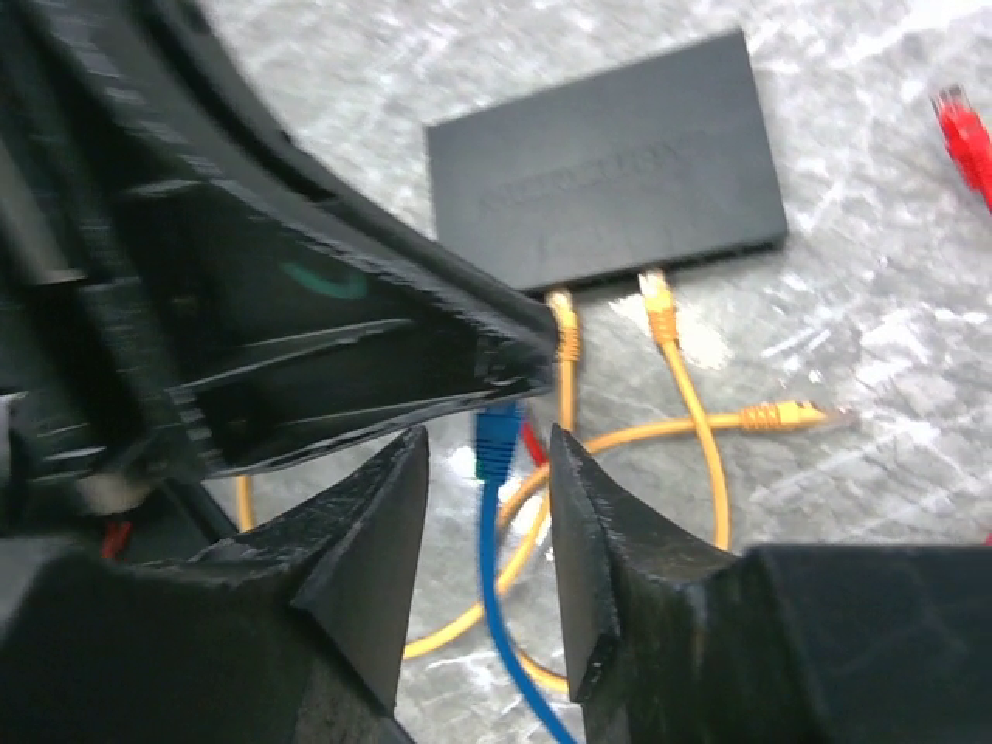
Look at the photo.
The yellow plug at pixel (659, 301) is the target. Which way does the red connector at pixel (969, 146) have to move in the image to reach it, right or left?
left

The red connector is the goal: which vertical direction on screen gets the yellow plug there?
up

